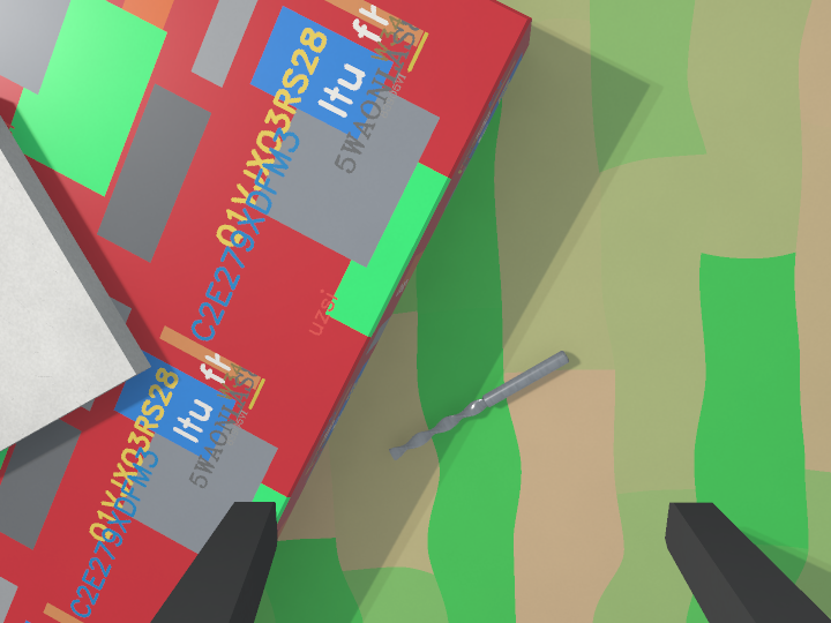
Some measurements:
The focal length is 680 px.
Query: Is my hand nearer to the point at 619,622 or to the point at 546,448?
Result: Considering the point at 619,622 and the point at 546,448, the one nearest the gripper tips turns out to be the point at 546,448.
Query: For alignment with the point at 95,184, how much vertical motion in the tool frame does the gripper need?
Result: In the wrist view, the vertical jog that puts the tool tip in line with the point at 95,184 is 4.9 cm up.
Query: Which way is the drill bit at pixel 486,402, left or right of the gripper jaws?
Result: The side of the gripper that the drill bit at pixel 486,402 is on is the right.
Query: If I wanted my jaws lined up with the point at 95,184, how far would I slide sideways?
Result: In the left-right direction, the point at 95,184 is displaced from the claw by 8.8 cm to the left.
